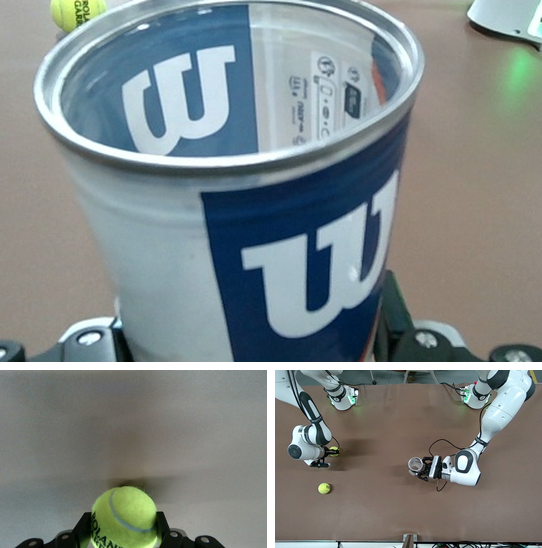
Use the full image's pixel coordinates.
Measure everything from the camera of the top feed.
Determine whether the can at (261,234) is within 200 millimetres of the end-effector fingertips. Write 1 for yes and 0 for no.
1
